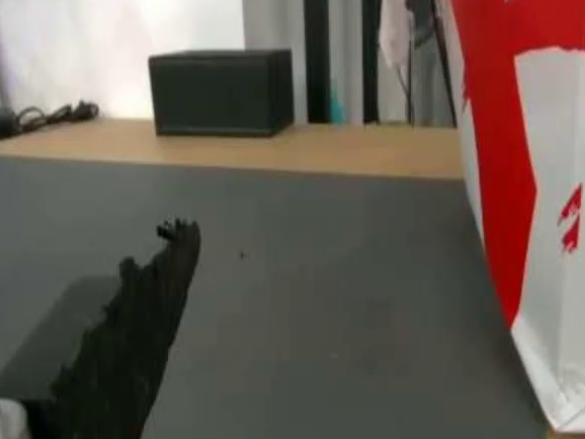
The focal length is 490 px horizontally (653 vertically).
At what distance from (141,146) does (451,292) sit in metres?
0.60

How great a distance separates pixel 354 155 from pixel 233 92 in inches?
9.05

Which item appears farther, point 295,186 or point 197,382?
point 295,186

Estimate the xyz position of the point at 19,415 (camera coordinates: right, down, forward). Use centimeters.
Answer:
(-3.9, 2.2, 7.7)

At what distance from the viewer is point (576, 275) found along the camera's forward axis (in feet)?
0.66

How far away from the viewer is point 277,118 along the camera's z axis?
2.679 feet

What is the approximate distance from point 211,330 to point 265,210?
19.0cm

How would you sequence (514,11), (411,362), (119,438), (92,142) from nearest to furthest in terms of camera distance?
1. (119,438)
2. (514,11)
3. (411,362)
4. (92,142)

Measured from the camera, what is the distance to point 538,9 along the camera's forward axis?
0.19m

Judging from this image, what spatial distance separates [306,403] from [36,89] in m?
1.01

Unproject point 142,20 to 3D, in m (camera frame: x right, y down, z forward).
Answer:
(-0.271, -0.273, 0.962)

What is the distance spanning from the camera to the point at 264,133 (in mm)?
792

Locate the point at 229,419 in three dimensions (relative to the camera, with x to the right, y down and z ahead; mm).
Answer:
(-32, 78, 260)

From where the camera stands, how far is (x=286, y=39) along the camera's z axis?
1.06m

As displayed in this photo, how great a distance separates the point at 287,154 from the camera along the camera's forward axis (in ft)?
2.29

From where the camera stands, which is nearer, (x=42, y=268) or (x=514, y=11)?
(x=514, y=11)

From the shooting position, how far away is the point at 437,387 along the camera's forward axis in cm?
25.9

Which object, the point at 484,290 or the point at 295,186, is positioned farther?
the point at 295,186

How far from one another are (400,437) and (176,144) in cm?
63.9

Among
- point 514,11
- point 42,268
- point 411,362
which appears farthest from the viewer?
point 42,268

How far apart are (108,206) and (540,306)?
48.4 centimetres

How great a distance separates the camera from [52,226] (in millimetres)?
545

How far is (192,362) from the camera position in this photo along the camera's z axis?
30.6 cm
